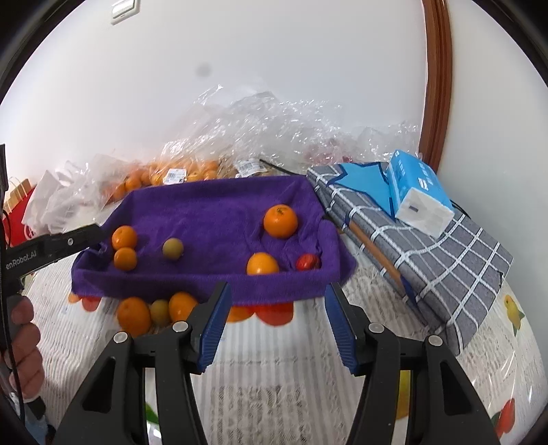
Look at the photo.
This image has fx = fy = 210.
[request] Imagine wiping the image blank with a sideways stroke beginning at the left border. Does the blue tissue pack vanish ahead of the centre point?
[reply] no
[request] Counting sideways only, which of the larger orange at (x=280, y=221) or the blue tissue pack sits farther from the right side of the frame?
[reply] the larger orange
[request] Suppose a half-photo thumbnail must include the part of the grey checked box at (x=445, y=260). Which half, right or left, should it show?
[reply] right
[request] Sorting detections by x descending, would the grey checked box at (x=445, y=260) come before or after an object sitting exactly at the image centre?
[reply] before
